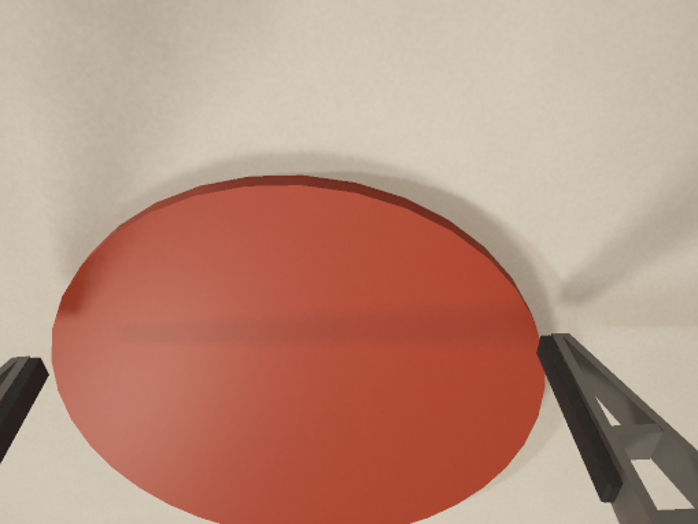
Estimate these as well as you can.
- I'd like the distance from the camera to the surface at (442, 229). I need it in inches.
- Estimated at 3.7 inches.
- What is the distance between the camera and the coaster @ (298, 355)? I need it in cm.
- Its depth is about 11.0 centimeters.
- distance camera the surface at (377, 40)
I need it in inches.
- Looks like 3.2 inches.
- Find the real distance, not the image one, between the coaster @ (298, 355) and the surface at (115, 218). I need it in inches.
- I'd say 1.7 inches.
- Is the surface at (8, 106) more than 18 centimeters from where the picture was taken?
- nope
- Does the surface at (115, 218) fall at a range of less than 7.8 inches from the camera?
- yep
